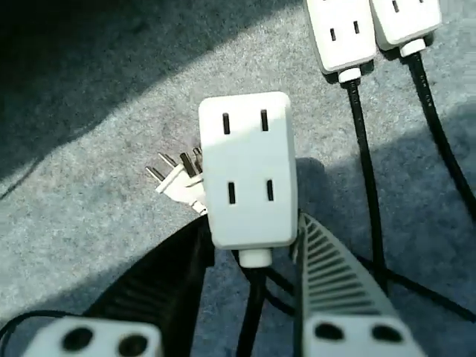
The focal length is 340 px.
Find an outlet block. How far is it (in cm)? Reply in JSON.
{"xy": [247, 171], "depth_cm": 11.4}
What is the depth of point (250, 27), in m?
0.198
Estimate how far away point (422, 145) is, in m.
0.190
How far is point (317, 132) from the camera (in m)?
0.198
